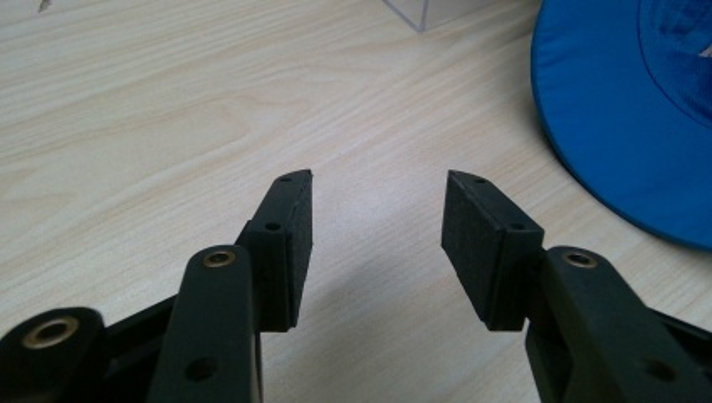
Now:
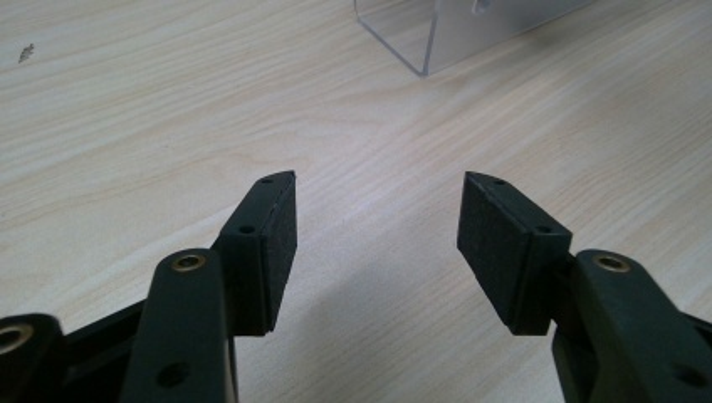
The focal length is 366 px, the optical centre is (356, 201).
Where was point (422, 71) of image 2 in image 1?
[419, 27]
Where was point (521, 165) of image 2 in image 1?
[508, 111]
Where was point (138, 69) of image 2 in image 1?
[151, 20]
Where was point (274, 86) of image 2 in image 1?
[279, 37]
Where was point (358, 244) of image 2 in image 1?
[353, 174]
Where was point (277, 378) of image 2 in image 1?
hidden
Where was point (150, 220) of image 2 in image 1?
[163, 151]
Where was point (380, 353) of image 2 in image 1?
[369, 264]
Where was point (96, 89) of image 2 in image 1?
[111, 38]
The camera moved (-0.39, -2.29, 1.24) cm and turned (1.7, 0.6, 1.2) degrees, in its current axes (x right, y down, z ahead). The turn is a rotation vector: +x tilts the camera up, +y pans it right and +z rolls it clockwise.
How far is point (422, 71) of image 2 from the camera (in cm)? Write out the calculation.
Match in image 1: (419, 27)
Lens distortion: small
Corrected for the turn = (419, 27) rotated by (-1.7, -0.6, -1.2) degrees = (411, 39)
Disparity in y = 39 - 71 = -32 px
Pixels from centre = 39 - 201 = -162 px
Depth = (focal length · move down - pixels from centre · move ahead) / disparity = (366 · (-2.29) - (-162) · 1.24) / (-32) = (-838.14 - (-200.88)) / (-32) = -637.26 / (-32) = 19.9 cm
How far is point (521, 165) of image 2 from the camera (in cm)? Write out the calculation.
Match in image 1: (508, 111)
Lens distortion: small
Corrected for the turn = (508, 111) rotated by (-1.7, -0.6, -1.2) degrees = (501, 120)
Disparity in y = 120 - 165 = -45 px
Pixels from centre = 120 - 201 = -81 px
Depth = (focal length · move down - pixels from centre · move ahead) / disparity = (366 · (-2.29) - (-81) · 1.24) / (-45) = (-838.14 - (-100.44)) / (-45) = -737.7 / (-45) = 16.4 cm
